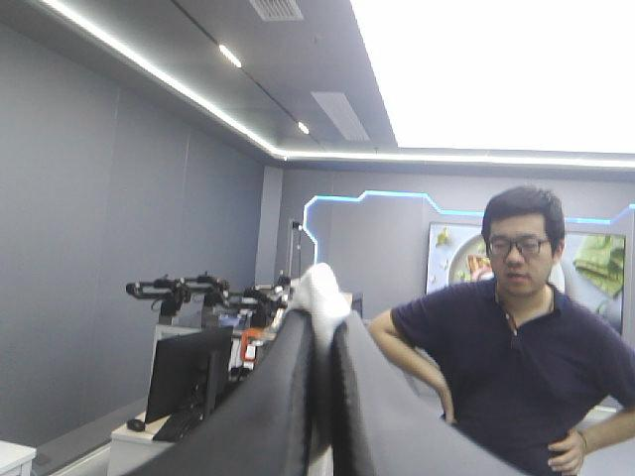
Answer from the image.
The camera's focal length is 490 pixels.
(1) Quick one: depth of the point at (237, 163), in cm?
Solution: about 553.2 centimetres
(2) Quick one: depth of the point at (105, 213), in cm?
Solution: about 349.0 centimetres
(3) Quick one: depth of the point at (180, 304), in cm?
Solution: about 326.0 centimetres
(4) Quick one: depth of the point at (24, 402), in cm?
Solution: about 295.0 centimetres
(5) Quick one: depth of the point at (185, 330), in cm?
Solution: about 310.2 centimetres
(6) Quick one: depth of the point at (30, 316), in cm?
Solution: about 293.2 centimetres
